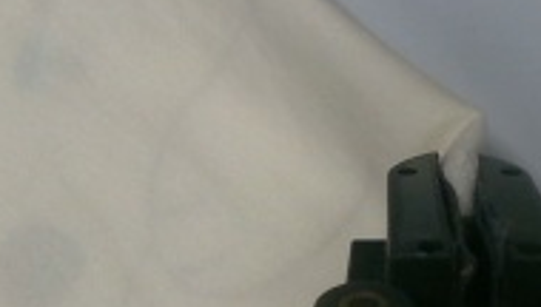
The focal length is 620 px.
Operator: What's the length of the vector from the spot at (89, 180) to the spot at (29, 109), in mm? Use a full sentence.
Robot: A straight line from the spot at (89, 180) to the spot at (29, 109) would be 31 mm long.
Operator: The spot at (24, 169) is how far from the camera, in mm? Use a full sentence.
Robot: The camera is separated from the spot at (24, 169) by 177 mm.
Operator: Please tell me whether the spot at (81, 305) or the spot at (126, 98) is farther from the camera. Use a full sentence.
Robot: Depth comparison of the spot at (81, 305) and the spot at (126, 98): the farther is the spot at (126, 98).
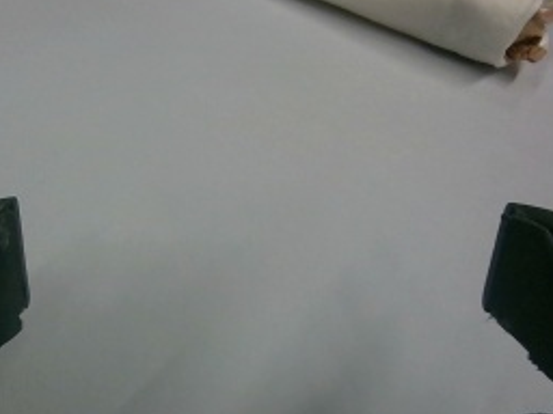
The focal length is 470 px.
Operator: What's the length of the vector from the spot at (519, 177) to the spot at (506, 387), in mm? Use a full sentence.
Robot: A straight line from the spot at (519, 177) to the spot at (506, 387) would be 96 mm long.
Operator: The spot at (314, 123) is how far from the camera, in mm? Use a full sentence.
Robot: The camera is separated from the spot at (314, 123) by 209 mm.
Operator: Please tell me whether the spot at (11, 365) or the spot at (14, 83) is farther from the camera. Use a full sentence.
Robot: Depth comparison of the spot at (11, 365) and the spot at (14, 83): the farther is the spot at (14, 83).
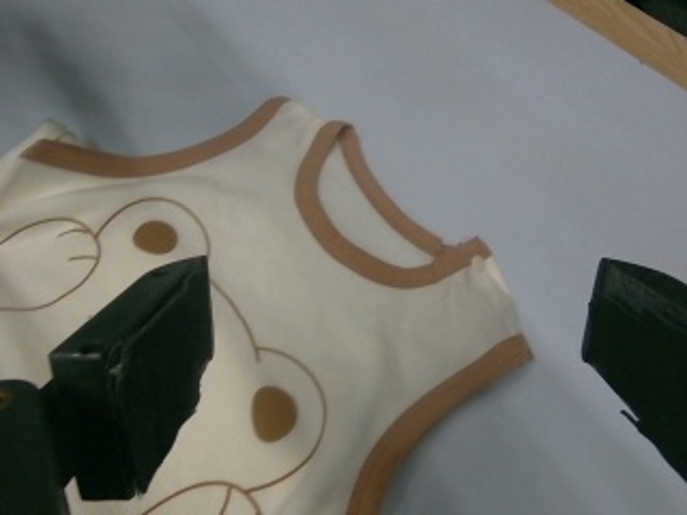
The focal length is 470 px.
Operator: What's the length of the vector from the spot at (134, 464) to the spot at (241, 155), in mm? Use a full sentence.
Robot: A straight line from the spot at (134, 464) to the spot at (241, 155) would be 236 mm long.
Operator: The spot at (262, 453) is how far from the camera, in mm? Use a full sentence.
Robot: The camera is separated from the spot at (262, 453) by 195 mm.
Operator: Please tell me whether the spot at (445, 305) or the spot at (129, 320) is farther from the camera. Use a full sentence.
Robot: Depth comparison of the spot at (445, 305) and the spot at (129, 320): the farther is the spot at (445, 305).
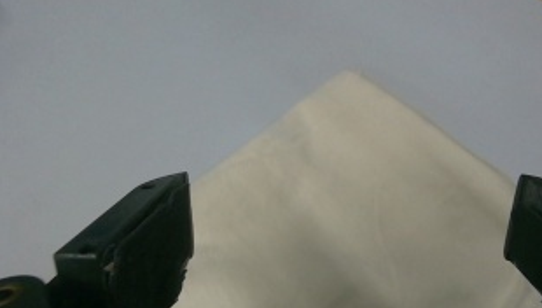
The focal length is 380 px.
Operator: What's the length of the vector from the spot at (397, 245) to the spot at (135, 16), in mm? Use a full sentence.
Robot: A straight line from the spot at (397, 245) to the spot at (135, 16) would be 244 mm long.
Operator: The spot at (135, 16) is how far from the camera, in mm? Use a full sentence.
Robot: The camera is separated from the spot at (135, 16) by 293 mm.
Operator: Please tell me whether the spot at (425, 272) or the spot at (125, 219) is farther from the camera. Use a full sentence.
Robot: Depth comparison of the spot at (425, 272) and the spot at (125, 219): the farther is the spot at (425, 272).
